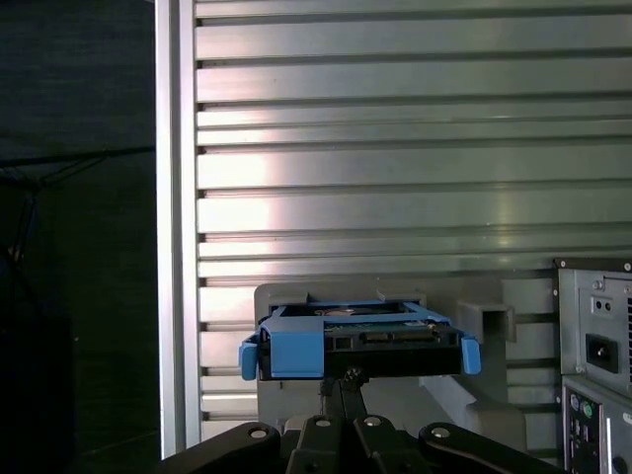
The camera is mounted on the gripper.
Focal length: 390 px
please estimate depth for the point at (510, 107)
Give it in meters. about 0.351 meters
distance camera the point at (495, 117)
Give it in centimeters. about 35.1 centimeters
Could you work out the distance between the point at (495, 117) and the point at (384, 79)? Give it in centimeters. about 10.6 centimeters
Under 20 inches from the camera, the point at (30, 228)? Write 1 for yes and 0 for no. 0
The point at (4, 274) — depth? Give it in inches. about 42.8 inches
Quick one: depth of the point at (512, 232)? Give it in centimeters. about 34.8 centimeters
